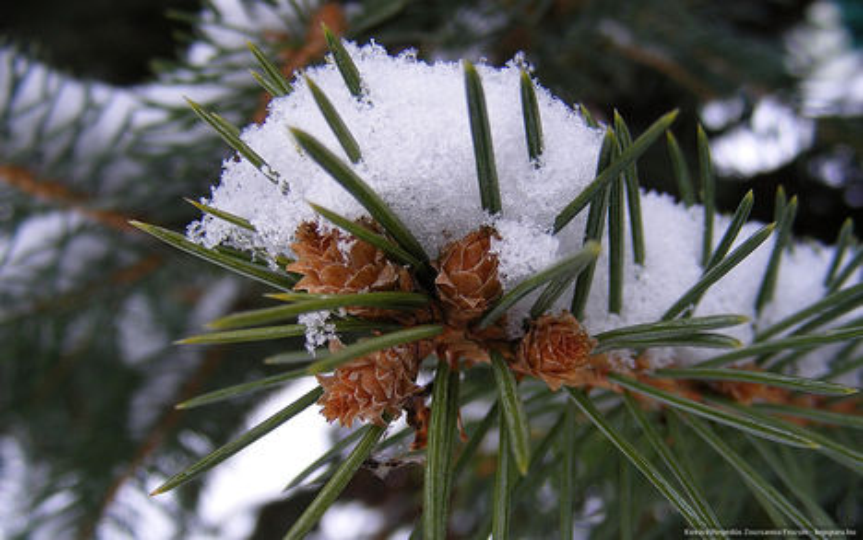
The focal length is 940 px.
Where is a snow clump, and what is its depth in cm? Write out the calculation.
Position in the image: (449, 188)
Opposite edges: (249, 128), (819, 288)
Size in the image = sqrt((819 - 249)**2 + (288 - 128)**2) = 592 px
Actual size ~ 6.1 cm
Distance = focal length * actual size / size in the image = 940 * 6.1 / 592 = 9.7 cm
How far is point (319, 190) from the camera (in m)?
0.093
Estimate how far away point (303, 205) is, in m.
0.095
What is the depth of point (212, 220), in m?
0.100
